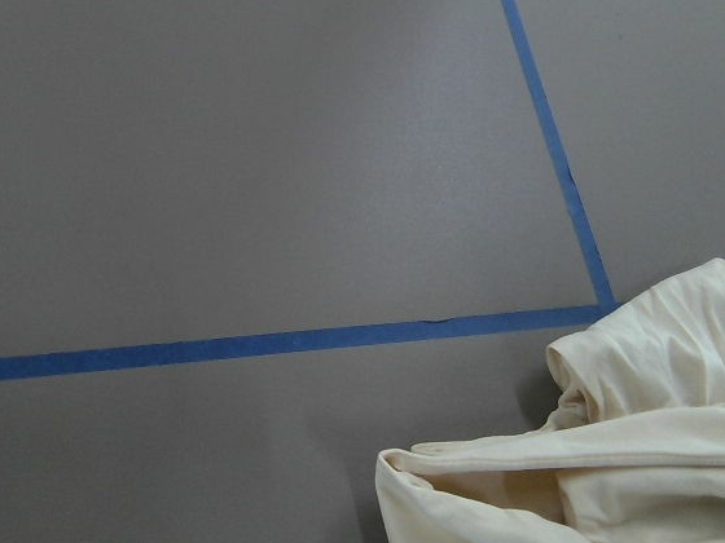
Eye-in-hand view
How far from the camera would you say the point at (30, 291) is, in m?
0.270 m

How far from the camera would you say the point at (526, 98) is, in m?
0.367 m

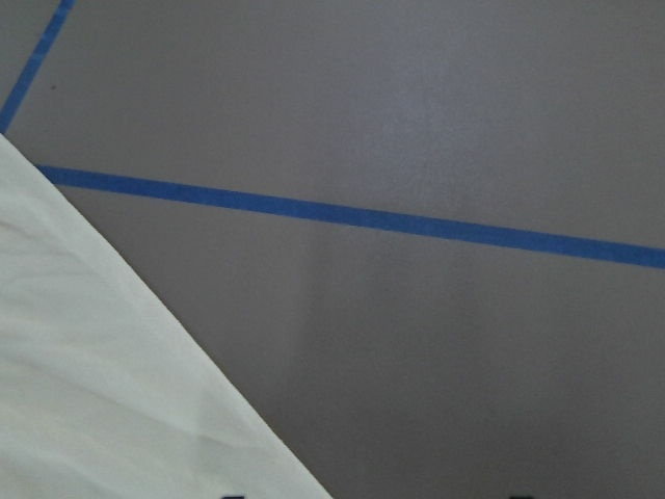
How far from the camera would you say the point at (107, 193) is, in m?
0.254 m

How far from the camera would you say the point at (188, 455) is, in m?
0.200 m

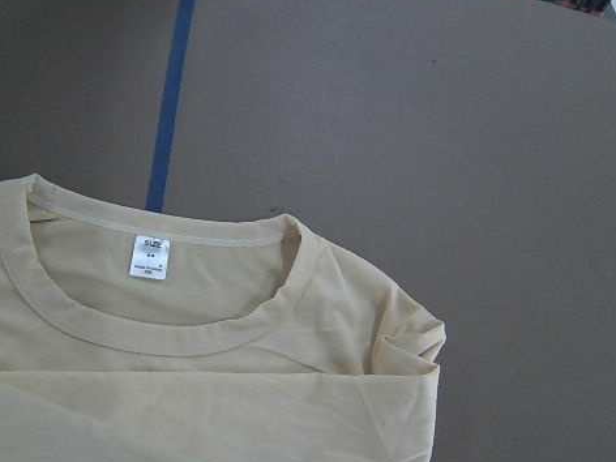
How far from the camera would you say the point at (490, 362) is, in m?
0.413 m

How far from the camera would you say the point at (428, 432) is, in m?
0.354 m

